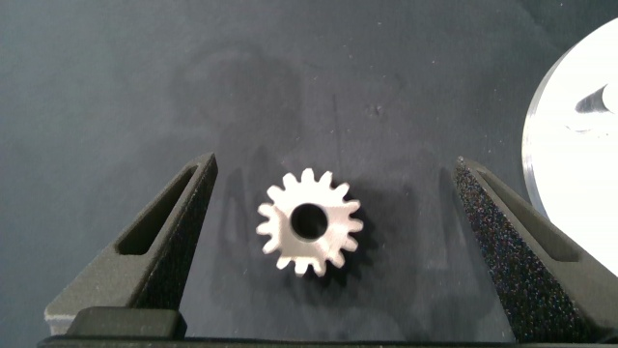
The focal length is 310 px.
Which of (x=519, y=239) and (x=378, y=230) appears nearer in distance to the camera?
(x=519, y=239)

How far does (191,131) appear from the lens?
0.159m

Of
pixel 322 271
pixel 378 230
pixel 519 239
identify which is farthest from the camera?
pixel 378 230

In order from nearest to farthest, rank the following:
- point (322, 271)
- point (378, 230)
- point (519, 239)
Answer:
point (519, 239), point (322, 271), point (378, 230)

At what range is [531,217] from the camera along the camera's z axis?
90 millimetres

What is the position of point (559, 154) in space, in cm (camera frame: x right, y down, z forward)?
(11.3, -0.9, 13.9)

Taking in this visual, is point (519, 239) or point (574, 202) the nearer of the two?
point (519, 239)

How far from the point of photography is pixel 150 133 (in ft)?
0.528

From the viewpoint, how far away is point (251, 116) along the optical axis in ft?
0.518

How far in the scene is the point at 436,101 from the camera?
152 millimetres

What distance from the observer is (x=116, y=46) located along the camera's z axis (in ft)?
0.550

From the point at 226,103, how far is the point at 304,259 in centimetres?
8.8

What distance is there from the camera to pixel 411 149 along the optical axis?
0.151 meters

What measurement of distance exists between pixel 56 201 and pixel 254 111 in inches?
4.45

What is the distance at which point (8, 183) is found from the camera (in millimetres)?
164

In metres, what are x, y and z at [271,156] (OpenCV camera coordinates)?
(-0.018, -0.009, 0.155)

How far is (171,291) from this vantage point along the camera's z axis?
8.3 centimetres

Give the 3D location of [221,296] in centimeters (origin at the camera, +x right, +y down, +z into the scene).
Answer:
(-4.2, 5.9, 15.0)

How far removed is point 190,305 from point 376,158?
0.114m

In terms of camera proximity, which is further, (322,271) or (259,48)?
(259,48)

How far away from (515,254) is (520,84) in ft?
0.338

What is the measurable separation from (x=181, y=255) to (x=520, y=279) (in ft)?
0.308

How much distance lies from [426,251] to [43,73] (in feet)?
0.721
